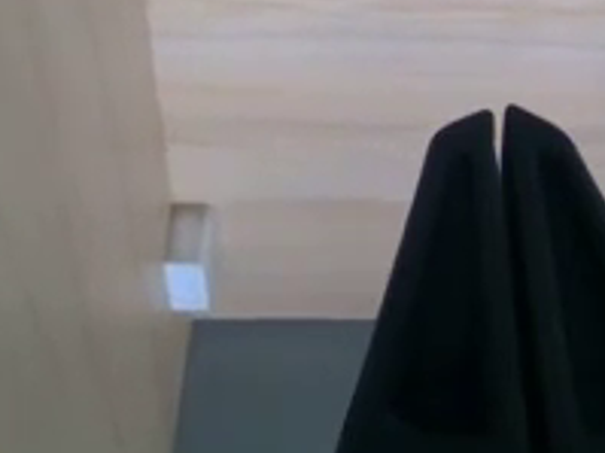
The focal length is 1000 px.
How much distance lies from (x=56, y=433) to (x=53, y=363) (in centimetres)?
4.9

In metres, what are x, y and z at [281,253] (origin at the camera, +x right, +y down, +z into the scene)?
(-0.018, 0.033, 1.157)

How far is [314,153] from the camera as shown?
41.03 inches

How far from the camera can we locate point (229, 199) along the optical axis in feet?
3.585

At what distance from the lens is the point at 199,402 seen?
1.181m

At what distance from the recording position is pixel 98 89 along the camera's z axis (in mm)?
753

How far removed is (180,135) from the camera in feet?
3.360

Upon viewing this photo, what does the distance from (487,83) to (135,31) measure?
33.8 centimetres

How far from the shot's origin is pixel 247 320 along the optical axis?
124.5 cm

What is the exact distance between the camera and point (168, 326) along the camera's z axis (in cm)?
109.0

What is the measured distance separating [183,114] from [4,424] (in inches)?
18.74

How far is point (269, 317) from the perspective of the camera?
124.6 cm

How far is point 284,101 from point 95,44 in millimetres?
285

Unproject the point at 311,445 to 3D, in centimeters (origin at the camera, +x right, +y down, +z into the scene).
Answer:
(1.7, 24.7, 115.2)

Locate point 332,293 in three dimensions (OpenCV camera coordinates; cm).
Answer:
(4.2, 8.2, 121.1)

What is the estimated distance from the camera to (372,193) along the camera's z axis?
1085 mm
